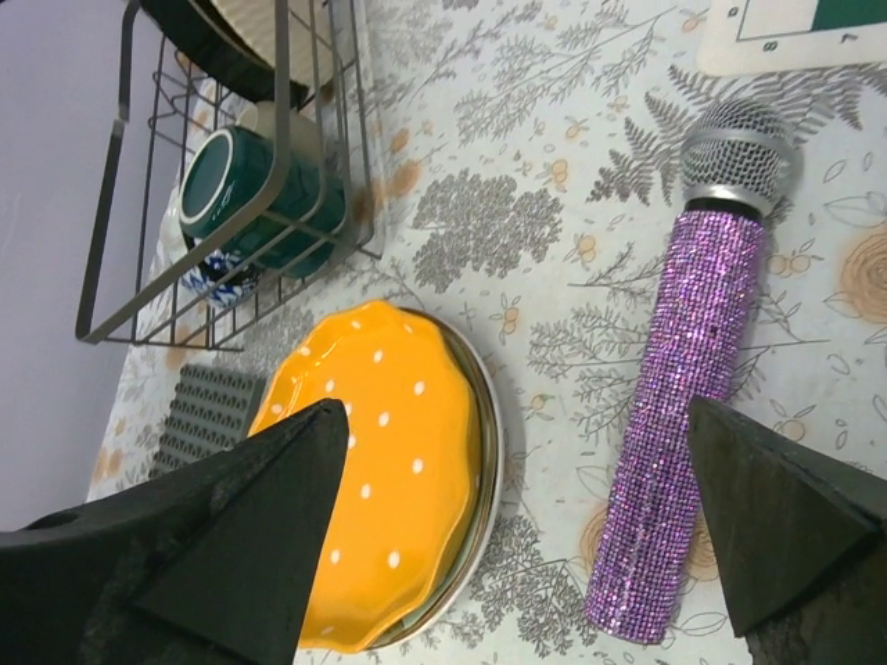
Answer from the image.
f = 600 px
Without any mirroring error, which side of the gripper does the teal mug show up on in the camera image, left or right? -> Left.
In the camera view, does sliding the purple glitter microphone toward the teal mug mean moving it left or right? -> Left.
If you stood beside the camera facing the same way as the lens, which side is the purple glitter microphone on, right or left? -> Right.
